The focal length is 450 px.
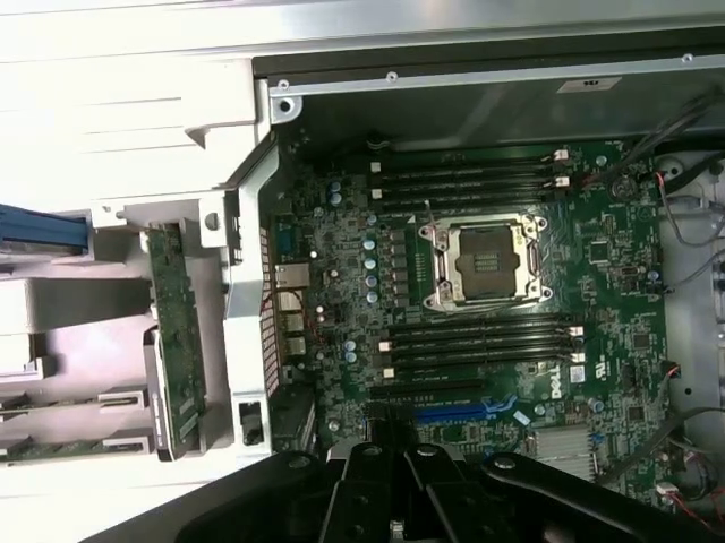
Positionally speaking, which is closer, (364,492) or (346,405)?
(364,492)

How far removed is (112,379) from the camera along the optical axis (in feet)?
1.189

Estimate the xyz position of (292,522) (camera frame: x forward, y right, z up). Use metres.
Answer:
(0.095, -0.015, -0.052)

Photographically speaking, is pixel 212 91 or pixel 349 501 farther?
pixel 212 91

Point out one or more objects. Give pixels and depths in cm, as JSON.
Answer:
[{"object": "bare processor socket", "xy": [484, 263], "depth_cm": 35.1}, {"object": "motherboard", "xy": [339, 260], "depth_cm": 35.2}]

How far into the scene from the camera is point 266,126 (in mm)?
205

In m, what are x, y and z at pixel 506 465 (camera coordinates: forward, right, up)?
(0.099, 0.033, -0.042)

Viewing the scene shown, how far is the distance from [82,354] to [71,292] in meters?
0.125

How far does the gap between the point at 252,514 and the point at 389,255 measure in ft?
0.907

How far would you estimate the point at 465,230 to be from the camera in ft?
1.150

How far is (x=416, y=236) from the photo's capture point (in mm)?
352

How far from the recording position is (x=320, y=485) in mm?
98

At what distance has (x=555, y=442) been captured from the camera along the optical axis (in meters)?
0.347

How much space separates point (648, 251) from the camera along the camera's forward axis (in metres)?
0.355

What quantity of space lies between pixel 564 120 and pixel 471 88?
0.108 meters

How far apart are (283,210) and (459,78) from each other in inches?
6.59

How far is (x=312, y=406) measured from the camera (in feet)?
1.084

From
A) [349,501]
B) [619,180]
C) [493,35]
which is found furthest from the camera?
[619,180]
